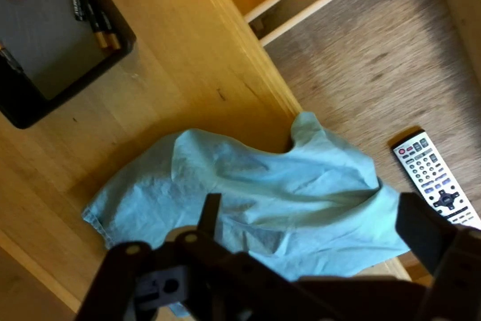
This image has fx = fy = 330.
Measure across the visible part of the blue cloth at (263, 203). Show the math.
Real size ≈ 34.4 cm
Endpoints: (95, 228), (387, 185)
Size in the image = √((387 − 95)² + (228 − 185)²) = 295 px
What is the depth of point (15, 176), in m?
0.444
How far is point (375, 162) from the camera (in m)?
0.502
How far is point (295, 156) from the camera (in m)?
0.292
